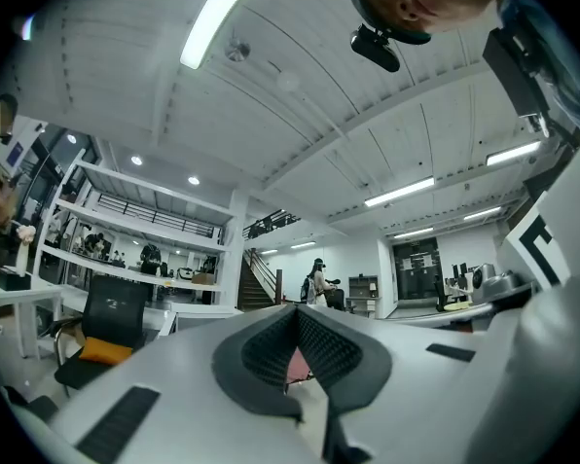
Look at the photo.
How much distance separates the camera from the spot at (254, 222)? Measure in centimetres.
The camera is 690.5 cm from the spot at (254, 222).

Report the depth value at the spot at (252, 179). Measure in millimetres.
That's 2585 mm.

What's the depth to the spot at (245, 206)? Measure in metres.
Approximately 2.334 m.

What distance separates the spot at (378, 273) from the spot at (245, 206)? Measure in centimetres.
About 383.5 cm.

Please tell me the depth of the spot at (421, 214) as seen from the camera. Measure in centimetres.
It's 335.6 cm away.

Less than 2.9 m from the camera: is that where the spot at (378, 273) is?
No

